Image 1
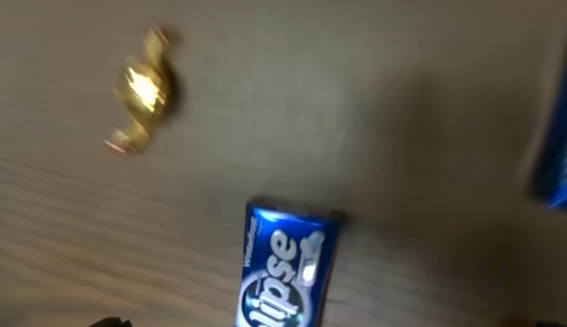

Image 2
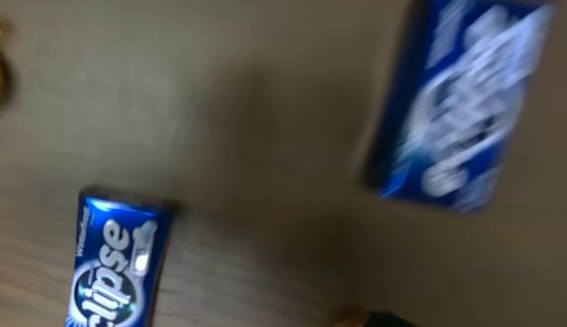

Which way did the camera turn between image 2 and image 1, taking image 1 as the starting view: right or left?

right

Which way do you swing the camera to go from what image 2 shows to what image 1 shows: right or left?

left

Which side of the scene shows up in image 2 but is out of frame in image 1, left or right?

right

